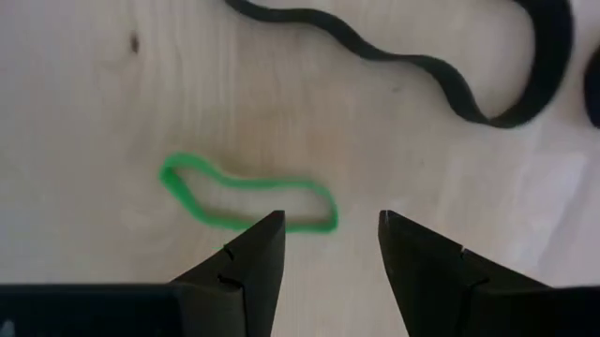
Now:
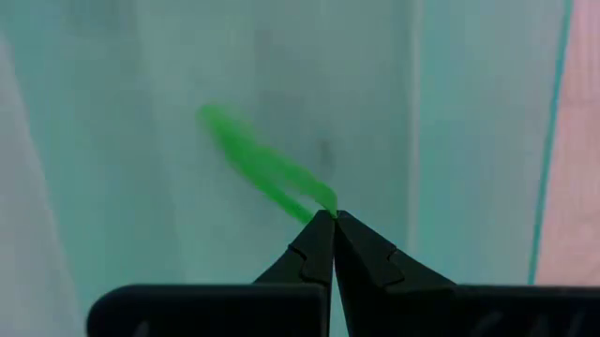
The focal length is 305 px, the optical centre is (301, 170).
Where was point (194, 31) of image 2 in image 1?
out of view
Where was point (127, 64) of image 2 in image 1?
out of view
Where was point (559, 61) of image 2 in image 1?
out of view
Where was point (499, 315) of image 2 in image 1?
on the gripper
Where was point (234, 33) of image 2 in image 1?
out of view
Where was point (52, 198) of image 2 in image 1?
out of view
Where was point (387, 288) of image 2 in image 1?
on the gripper
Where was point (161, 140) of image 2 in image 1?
out of view
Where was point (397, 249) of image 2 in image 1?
on the gripper
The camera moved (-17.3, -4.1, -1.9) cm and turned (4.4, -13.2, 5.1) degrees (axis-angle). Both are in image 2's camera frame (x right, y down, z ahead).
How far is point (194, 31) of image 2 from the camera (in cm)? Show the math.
Match in image 1: out of view, so can't triangulate
Depth by eye ≈ 11.9 cm
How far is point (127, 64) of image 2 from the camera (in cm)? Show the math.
Match in image 1: out of view, so can't triangulate
Depth by eye ≈ 12.2 cm
